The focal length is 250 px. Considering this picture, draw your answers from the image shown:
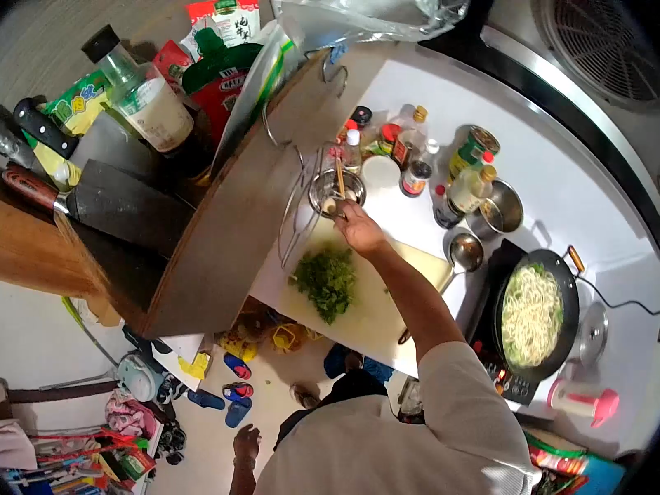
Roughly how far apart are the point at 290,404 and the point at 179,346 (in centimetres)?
68.9

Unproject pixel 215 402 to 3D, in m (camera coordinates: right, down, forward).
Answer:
(-0.711, 0.988, 1.270)

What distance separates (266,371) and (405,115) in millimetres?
1388

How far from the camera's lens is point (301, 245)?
2.251 feet

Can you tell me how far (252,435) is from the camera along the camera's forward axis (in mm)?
523

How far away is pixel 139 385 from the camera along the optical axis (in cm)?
110.2

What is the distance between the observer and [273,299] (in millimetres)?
655

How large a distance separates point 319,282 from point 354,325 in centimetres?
14.4

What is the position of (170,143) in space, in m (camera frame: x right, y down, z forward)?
(-0.177, -0.118, 0.226)

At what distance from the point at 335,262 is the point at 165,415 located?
160.3cm

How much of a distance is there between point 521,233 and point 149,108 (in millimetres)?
930

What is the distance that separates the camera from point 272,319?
123.2 centimetres

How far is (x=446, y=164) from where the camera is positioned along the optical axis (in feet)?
2.30

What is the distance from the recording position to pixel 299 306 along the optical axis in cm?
64.2

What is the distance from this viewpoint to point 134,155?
0.26 m

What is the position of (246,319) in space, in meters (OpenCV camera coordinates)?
(-0.382, 0.332, 1.093)

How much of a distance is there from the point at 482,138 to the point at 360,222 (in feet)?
1.30

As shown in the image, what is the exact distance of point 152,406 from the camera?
112.0cm
